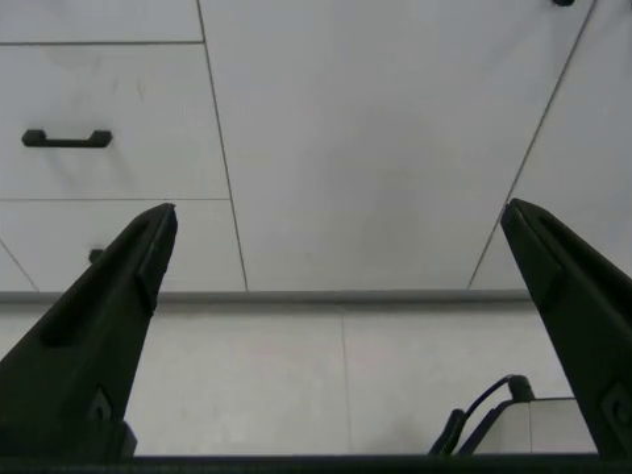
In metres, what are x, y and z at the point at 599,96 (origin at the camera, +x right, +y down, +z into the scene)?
(0.339, -0.167, 0.521)

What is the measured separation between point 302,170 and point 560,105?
1.075 ft

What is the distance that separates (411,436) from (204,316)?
0.43 metres

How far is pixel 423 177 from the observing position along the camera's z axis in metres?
0.60

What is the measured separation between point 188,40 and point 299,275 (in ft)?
1.34

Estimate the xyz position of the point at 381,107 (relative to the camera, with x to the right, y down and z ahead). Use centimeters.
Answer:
(7.8, -15.5, 52.3)

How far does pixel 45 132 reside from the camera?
53.8cm

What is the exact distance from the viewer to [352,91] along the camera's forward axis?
0.51 meters

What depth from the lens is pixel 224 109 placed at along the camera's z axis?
51.9 centimetres

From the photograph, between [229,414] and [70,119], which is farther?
[229,414]

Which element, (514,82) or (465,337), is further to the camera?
(465,337)

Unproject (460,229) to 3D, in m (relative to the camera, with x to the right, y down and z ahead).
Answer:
(0.225, -0.011, 0.681)

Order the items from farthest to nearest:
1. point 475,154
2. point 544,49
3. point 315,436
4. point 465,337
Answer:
point 465,337 → point 315,436 → point 475,154 → point 544,49

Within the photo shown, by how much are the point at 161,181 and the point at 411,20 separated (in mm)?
370

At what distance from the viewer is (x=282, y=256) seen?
2.315 feet

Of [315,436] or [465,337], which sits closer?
[315,436]

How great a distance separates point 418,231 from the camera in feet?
2.23

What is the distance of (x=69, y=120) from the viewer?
1.730 feet

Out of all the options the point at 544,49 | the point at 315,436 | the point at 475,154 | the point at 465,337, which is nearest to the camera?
the point at 544,49

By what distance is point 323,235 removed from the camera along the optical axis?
26.64 inches

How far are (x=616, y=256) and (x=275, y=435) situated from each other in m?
0.64

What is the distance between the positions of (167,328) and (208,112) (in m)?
0.47

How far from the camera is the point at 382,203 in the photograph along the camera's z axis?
2.081ft
